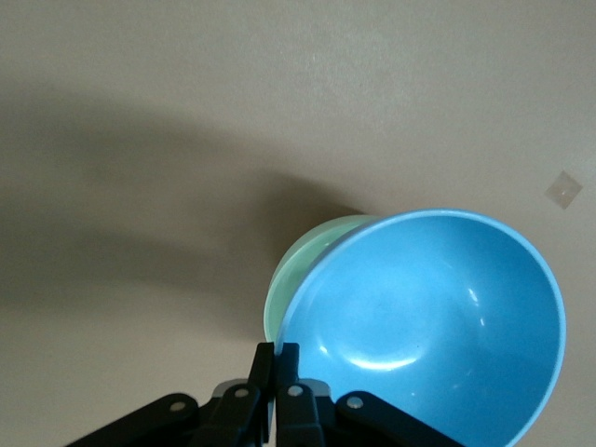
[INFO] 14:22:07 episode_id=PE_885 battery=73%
[request] Give me the range from the camera to the round sky-blue matte bowl near column 430, row 325.
[reply] ~7.9 in
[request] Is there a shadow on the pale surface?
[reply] Yes, on the left
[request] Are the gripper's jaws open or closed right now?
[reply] Closed or nearly closed
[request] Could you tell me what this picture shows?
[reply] A black gripper is at the rim of a shiny blue bowl, with a pale green one partly hidden behind it, above a plain beige surface with a soft shadow on it.
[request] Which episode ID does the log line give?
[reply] PE_885
